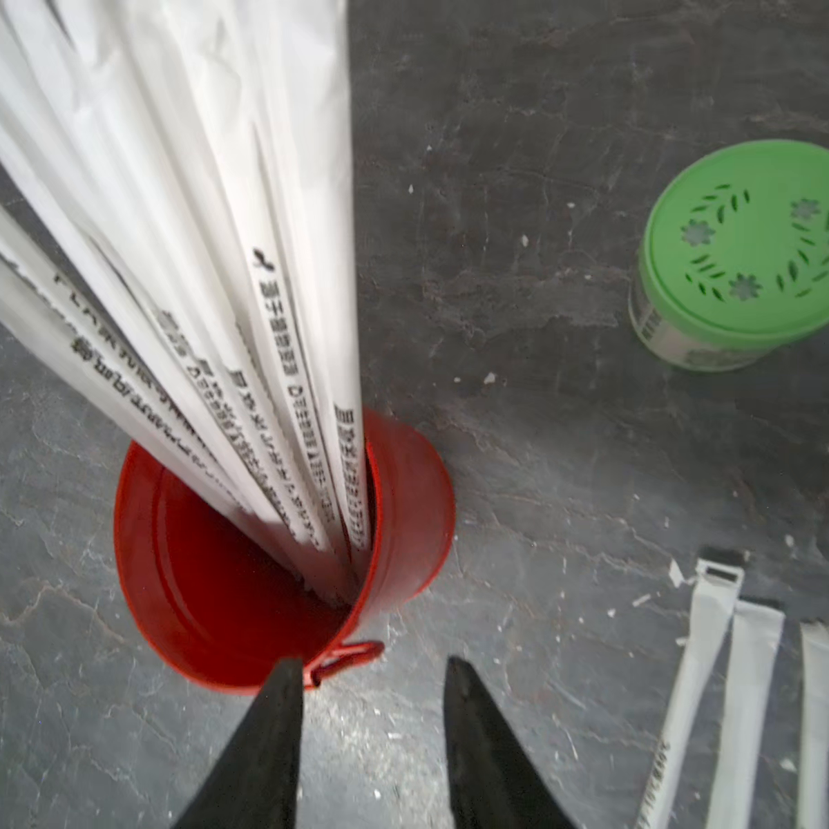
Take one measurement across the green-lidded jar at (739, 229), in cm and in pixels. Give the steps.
True size ~ 6.8 cm
Endpoints: (703, 157), (795, 340)
Apparent size = sqrt((795 - 703)**2 + (340 - 157)**2) = 205 px
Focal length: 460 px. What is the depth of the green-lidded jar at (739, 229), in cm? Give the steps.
Distance from the camera = focal length * true size / apparent size = 460 * 6.8 / 205 = 15.3 cm
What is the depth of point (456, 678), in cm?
8.4
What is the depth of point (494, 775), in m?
0.06
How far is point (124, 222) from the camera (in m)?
0.09
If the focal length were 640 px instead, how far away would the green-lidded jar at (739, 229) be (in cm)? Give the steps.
Distance from the camera = focal length * true size / apparent size = 640 * 6.8 / 205 = 21.2 cm
